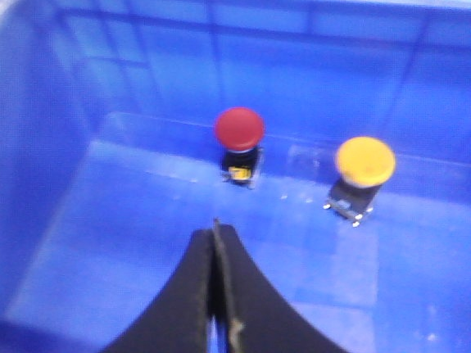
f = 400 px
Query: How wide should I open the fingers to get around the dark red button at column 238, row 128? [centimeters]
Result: 3.7 centimeters
